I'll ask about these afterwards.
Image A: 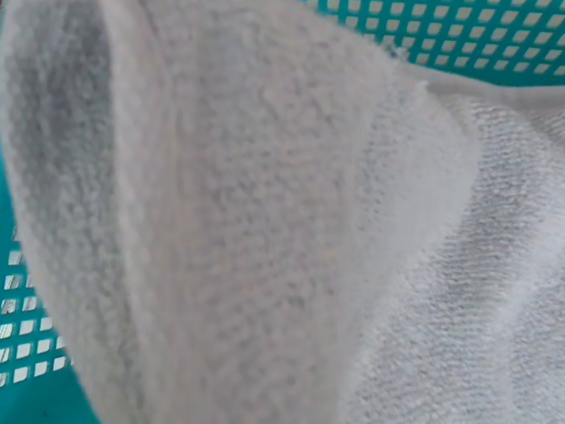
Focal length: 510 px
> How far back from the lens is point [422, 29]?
0.262 m
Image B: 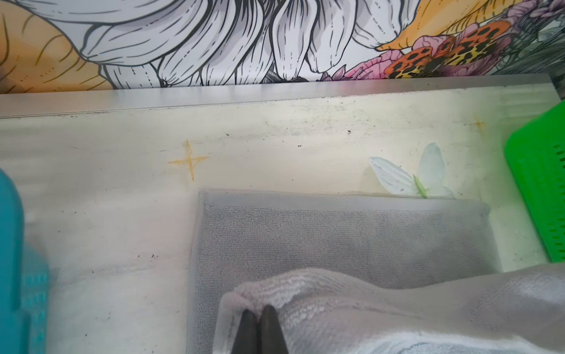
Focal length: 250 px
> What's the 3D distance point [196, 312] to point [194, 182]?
0.099 m
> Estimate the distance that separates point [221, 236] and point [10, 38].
0.205 m
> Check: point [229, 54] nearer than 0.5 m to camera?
yes
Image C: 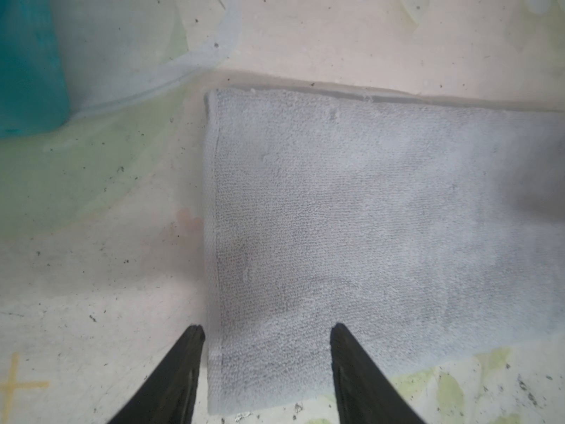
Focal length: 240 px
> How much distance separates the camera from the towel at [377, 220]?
0.160 m
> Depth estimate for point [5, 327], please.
0.118 m
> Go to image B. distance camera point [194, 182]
0.213 m
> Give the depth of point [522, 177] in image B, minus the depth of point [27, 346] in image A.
0.086 m
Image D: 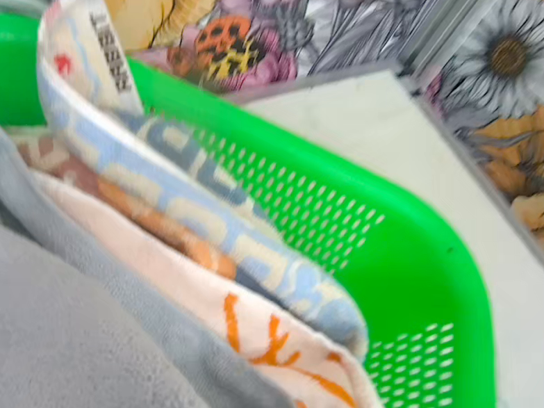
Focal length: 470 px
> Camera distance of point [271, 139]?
0.306 m
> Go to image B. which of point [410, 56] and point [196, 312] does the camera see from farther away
point [410, 56]
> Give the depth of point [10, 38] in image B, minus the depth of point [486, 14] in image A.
-0.086 m
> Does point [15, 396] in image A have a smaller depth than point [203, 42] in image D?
yes
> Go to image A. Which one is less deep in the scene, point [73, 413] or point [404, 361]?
point [404, 361]
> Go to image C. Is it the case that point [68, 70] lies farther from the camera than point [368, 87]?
no
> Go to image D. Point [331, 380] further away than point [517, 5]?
no
